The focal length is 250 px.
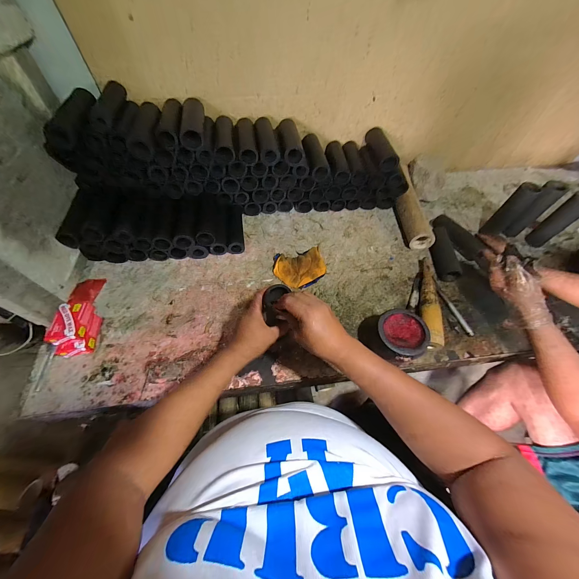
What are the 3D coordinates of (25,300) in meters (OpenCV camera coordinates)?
(-0.560, 0.023, 0.521)

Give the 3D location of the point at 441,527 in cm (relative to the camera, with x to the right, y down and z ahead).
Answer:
(14.3, 22.4, 23.1)

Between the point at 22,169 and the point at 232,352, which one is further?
the point at 22,169

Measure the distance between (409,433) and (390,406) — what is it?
0.039 m

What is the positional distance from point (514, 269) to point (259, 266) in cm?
61.1

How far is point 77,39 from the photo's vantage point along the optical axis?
0.599 metres

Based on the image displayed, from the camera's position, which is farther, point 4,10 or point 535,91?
point 535,91

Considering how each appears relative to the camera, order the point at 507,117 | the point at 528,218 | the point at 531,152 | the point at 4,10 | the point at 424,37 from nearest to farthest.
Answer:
the point at 4,10 → the point at 424,37 → the point at 528,218 → the point at 507,117 → the point at 531,152

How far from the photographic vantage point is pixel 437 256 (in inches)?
29.98

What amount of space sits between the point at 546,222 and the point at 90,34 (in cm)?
136.5

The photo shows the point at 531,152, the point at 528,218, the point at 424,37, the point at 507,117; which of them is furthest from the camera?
the point at 531,152

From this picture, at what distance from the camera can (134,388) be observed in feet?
1.726

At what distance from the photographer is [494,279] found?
1.864 ft

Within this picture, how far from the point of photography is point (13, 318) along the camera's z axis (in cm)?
52.5

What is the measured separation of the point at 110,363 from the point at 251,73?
2.742 feet

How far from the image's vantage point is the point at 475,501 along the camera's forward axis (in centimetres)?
25.8

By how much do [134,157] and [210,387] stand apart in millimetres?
627

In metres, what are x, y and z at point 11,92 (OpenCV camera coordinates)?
(-0.604, -0.428, 0.533)

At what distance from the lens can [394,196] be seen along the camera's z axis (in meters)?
0.844

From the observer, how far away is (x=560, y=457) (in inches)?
20.03

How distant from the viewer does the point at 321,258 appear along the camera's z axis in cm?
72.4

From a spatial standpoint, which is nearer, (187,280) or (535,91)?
(187,280)

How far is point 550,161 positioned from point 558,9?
0.598m
